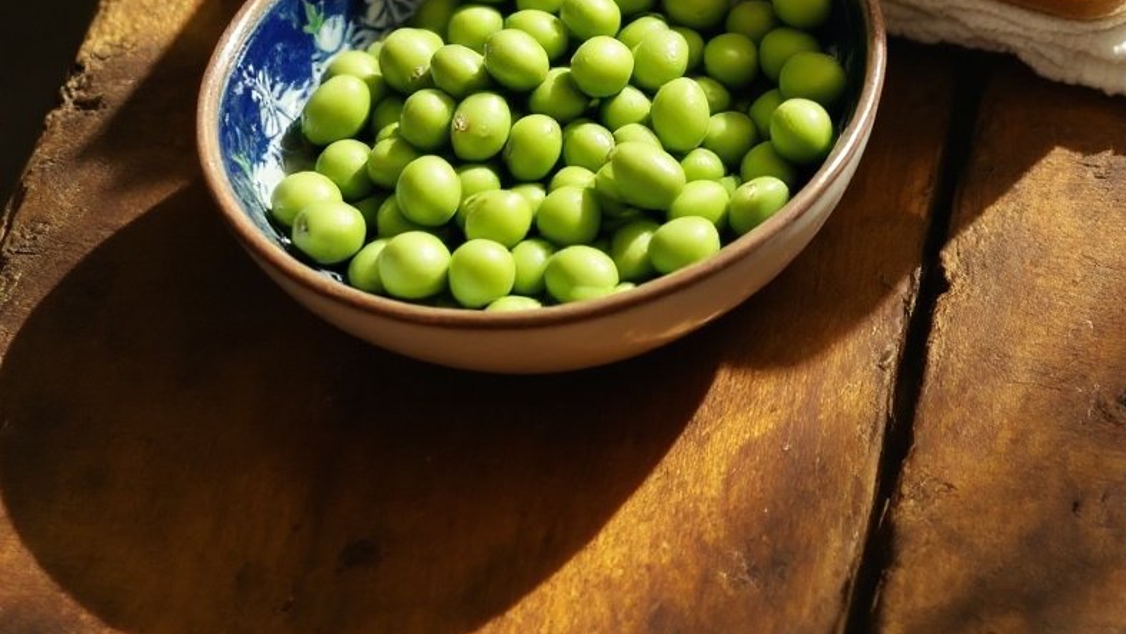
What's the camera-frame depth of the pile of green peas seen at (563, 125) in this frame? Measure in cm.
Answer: About 71.3 cm.
